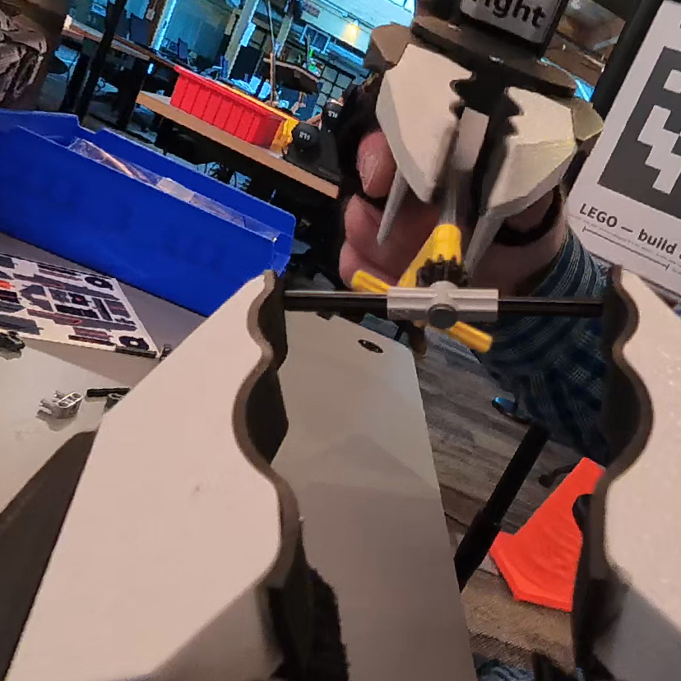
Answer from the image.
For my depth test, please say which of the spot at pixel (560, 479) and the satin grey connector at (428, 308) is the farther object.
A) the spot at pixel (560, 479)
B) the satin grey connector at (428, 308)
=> A
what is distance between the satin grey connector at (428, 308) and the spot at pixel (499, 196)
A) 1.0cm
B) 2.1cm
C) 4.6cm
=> C
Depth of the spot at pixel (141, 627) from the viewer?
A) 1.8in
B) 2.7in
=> B
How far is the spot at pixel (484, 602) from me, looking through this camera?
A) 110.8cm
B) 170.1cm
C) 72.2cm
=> B
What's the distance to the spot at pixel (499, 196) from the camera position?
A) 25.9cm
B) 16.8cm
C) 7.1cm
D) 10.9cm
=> B
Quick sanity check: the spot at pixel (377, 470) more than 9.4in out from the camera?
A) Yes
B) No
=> A
